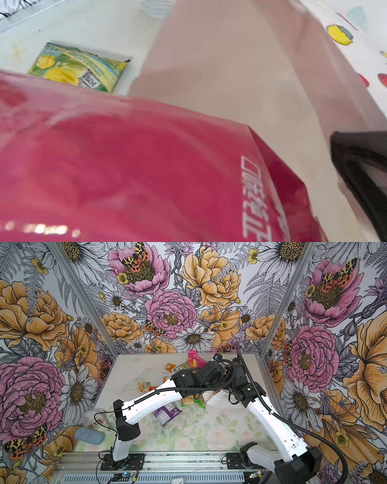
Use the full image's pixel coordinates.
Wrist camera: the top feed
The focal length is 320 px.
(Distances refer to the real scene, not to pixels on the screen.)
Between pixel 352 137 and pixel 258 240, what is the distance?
68mm

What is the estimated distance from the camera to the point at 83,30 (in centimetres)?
52.1

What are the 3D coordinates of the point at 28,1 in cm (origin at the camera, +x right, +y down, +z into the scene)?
(-26.9, -19.0, 57.3)

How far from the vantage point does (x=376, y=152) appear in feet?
0.364

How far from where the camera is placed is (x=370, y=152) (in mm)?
116

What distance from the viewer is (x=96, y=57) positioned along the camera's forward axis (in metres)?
0.479

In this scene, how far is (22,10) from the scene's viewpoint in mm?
571

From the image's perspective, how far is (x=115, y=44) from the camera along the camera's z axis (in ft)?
1.642

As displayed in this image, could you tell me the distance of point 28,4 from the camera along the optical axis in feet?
1.894

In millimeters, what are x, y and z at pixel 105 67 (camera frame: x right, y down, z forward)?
(-115, -72, 464)

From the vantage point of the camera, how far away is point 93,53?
504 mm
